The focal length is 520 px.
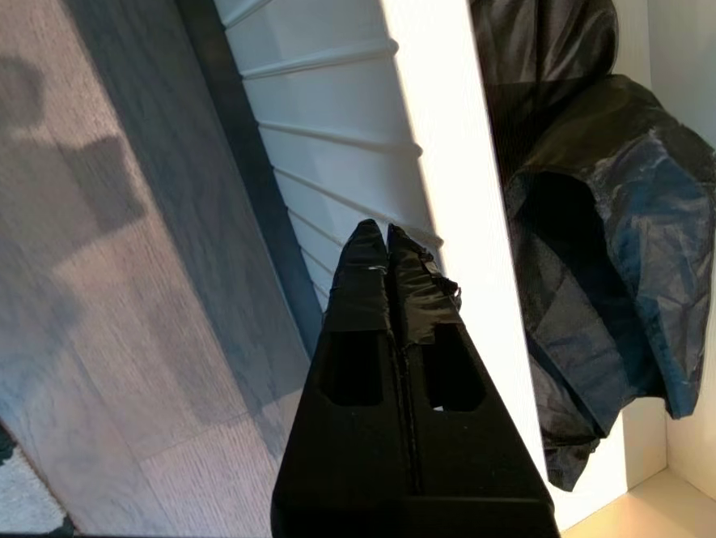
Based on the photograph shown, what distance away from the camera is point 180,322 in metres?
0.519

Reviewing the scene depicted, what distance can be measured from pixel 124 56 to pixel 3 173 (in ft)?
0.467

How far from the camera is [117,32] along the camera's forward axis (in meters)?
0.430

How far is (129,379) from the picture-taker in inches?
20.23

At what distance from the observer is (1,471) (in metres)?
0.480

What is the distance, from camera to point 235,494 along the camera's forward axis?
0.601 metres

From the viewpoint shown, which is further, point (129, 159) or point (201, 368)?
point (201, 368)

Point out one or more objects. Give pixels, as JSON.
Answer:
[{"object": "umbrella fabric", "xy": [607, 248]}]

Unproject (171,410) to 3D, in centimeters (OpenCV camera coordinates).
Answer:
(-19.7, 14.9, 54.1)

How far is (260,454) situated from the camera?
601 millimetres

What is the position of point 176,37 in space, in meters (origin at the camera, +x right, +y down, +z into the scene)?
(-0.159, -0.202, 0.449)

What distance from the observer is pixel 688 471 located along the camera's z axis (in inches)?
14.91

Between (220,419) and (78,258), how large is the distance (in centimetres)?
22.8

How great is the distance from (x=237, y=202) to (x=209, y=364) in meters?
0.174

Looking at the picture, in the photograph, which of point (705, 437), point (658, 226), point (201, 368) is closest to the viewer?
point (658, 226)

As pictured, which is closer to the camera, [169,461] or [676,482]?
[676,482]

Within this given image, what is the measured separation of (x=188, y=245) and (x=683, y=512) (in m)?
0.456

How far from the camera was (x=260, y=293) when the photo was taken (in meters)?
0.546
